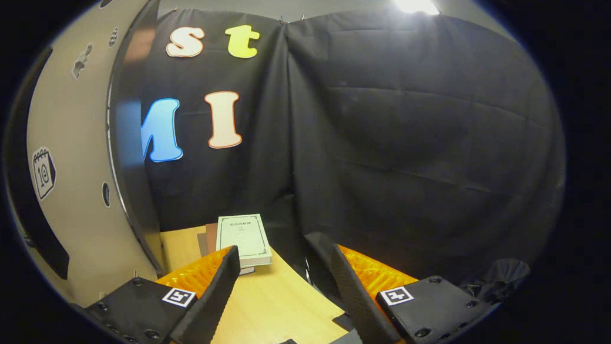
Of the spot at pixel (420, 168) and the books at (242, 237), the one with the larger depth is the spot at pixel (420, 168).
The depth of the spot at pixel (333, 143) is 81.9 cm.
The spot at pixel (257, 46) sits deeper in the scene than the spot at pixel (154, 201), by 20.4 cm.
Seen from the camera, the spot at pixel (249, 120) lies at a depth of 86.1 cm.
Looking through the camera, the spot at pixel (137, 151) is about 36.2 cm away.
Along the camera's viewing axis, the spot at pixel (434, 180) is 60.9 cm out.
